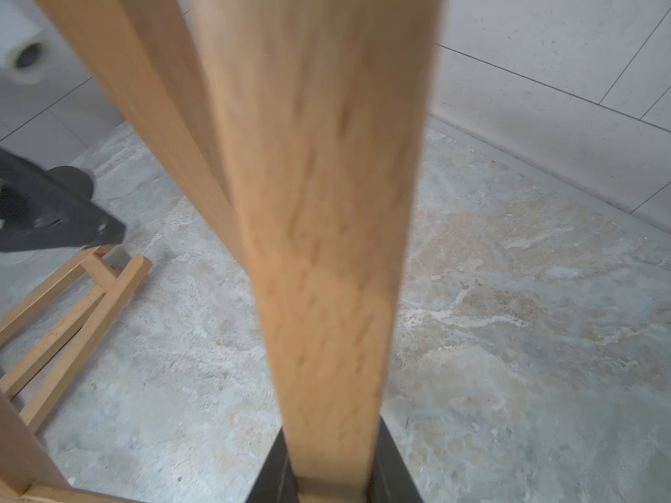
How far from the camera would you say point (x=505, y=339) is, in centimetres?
28.4

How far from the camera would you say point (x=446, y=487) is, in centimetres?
23.9

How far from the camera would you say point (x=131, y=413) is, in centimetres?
30.1

